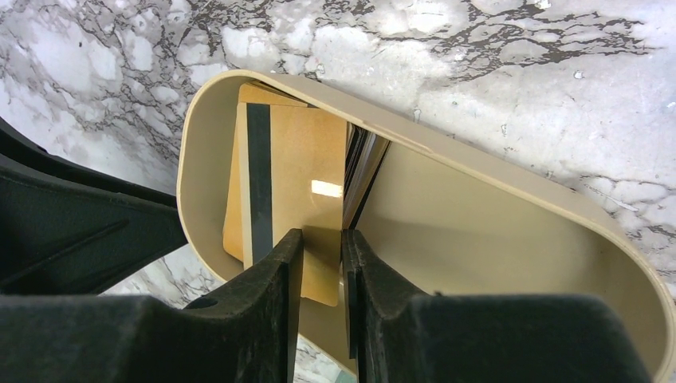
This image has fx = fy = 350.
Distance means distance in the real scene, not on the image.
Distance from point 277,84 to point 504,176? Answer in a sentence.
distance from point 504,176 to point 277,84 is roughly 8.5 cm

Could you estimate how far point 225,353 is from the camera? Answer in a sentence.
Looking through the camera, point 225,353 is about 5.0 cm away.

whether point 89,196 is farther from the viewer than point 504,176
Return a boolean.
True

